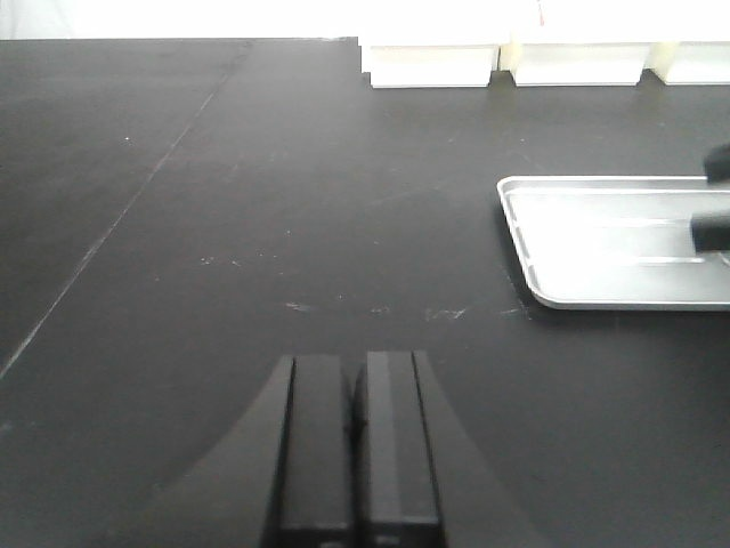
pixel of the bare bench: 229,228
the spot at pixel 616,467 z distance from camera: 0.25 m
